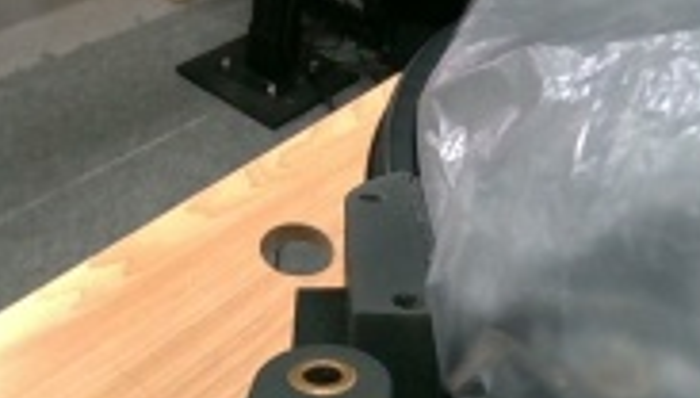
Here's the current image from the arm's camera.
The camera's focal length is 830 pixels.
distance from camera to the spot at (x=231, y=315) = 20 inches
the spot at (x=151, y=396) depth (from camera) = 18 inches
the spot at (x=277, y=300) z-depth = 20 inches
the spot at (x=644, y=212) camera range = 3 inches
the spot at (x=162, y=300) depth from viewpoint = 20 inches
